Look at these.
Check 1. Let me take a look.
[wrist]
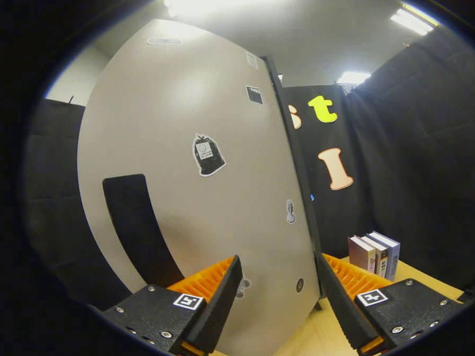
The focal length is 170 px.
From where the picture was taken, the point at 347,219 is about 95.5 centimeters away.
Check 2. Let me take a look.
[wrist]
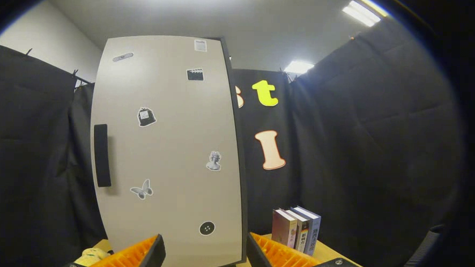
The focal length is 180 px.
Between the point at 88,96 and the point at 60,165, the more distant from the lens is the point at 88,96.
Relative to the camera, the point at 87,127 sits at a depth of 91.5 centimeters.
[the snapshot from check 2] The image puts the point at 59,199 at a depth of 59.0 centimeters.
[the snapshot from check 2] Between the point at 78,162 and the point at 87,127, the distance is 29.5 centimeters.
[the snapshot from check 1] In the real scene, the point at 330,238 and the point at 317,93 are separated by 129.8 centimeters, point to point.
